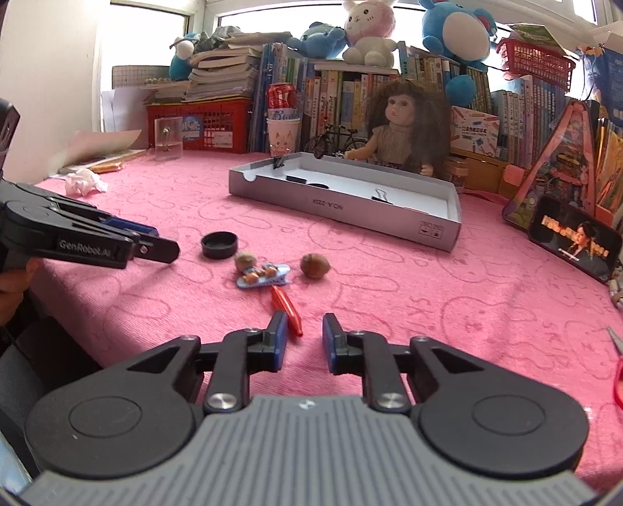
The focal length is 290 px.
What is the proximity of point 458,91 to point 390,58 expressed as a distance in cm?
19.4

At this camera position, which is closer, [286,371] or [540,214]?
[286,371]

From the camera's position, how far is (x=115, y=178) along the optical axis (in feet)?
1.52

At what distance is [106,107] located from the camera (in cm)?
62.2

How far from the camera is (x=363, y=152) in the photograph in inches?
22.22

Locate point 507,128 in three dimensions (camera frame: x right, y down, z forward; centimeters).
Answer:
(45.2, -27.2, 50.4)

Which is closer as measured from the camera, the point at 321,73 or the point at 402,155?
the point at 402,155

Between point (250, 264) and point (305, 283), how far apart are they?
45mm

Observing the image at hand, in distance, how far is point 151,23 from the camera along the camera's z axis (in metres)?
0.65

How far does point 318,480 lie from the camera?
36 millimetres

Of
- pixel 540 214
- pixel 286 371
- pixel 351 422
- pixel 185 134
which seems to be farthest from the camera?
pixel 185 134

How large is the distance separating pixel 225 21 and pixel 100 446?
1223 millimetres

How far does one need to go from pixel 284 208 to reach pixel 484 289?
248 mm

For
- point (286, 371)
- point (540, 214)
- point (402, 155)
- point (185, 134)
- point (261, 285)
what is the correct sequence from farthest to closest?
point (185, 134), point (402, 155), point (540, 214), point (261, 285), point (286, 371)

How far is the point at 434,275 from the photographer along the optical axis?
25.0 centimetres

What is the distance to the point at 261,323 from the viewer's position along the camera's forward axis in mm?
181

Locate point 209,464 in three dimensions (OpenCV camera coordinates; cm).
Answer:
(-1.7, 3.7, 3.7)

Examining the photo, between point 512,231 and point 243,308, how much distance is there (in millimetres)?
427

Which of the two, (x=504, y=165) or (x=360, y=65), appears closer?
(x=504, y=165)

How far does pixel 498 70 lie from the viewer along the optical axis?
545 millimetres

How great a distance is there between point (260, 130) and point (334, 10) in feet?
1.60

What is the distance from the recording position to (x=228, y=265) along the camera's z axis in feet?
0.77

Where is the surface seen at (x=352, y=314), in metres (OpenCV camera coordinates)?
(0.030, 0.046, 0.196)
